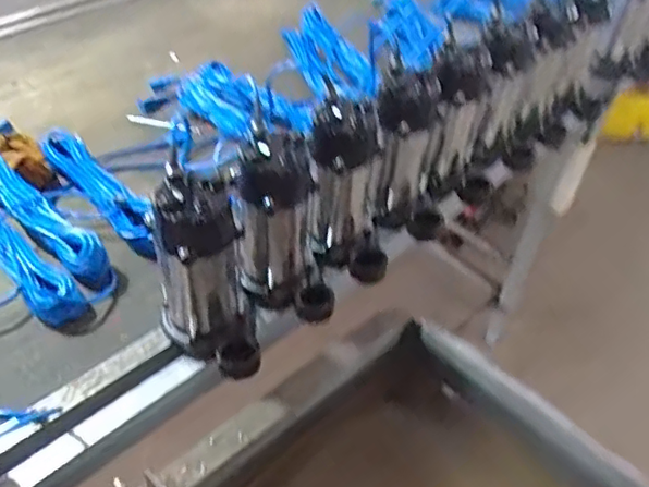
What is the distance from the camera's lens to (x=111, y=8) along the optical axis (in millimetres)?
1739

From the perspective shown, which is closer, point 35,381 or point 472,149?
point 35,381

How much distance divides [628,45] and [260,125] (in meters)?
1.046

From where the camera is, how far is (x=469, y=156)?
1.132 metres

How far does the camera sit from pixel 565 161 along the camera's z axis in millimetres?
1495

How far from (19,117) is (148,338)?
75.4 cm

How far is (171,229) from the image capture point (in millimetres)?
706

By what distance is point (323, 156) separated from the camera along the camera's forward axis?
837mm

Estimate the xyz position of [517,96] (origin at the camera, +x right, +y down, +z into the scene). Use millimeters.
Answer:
(339, -257, 1134)

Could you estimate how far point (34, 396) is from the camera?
2.533 feet

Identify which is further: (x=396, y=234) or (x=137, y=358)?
(x=396, y=234)

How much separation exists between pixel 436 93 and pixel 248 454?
572mm

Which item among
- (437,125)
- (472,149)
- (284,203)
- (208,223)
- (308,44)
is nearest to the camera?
(208,223)

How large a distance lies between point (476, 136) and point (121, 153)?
64.4 centimetres

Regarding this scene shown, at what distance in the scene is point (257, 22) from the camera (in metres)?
1.782

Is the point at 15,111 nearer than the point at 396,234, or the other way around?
the point at 396,234

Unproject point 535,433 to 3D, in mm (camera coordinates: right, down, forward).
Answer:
(272, 245, 797)

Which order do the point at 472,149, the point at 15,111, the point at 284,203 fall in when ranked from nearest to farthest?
the point at 284,203 → the point at 472,149 → the point at 15,111

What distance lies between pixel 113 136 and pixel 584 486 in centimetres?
101.3

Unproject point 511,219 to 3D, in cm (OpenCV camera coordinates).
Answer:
(69.7, -8.7, 237.4)

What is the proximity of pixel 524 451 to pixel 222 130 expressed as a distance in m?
0.760

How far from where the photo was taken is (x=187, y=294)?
2.535ft

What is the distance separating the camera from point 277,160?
780mm
